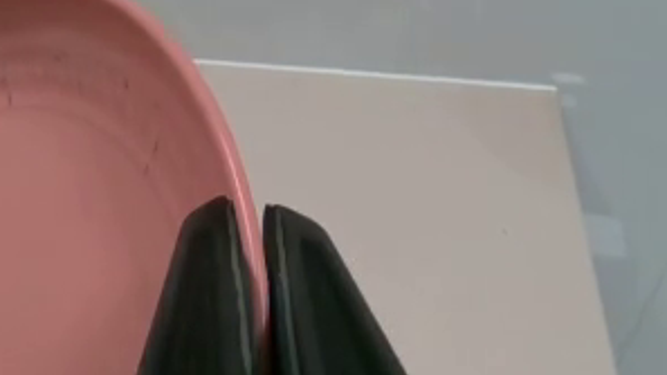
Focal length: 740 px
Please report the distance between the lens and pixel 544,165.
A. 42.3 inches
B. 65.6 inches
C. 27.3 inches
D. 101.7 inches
C. 27.3 inches
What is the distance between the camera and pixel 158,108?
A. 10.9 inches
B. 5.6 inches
B. 5.6 inches
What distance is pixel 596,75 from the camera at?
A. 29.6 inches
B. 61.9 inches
A. 29.6 inches
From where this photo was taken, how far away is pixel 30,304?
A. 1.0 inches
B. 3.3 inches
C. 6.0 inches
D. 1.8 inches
C. 6.0 inches
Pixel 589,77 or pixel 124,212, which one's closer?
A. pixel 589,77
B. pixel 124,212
B. pixel 124,212
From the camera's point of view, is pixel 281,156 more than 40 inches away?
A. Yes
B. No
B. No
